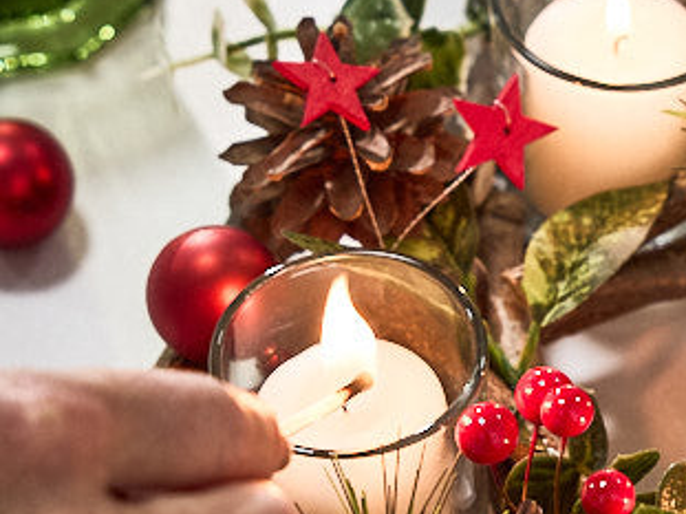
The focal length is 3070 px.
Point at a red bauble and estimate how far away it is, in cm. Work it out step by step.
Position in the image: (201, 285)
Endpoints: (164, 338), (239, 228)
Size in pixels = √((239 - 164)² + (338 - 228)²) = 133 px
True size ≈ 2.8 cm
Distance = focal length × true size / size in pixels = 3070 × 2.8 / 133 = 64.6 cm
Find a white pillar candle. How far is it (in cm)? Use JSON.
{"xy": [362, 426], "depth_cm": 62.6}
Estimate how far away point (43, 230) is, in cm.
72.9
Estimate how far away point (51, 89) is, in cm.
76.8
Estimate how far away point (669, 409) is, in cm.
69.8
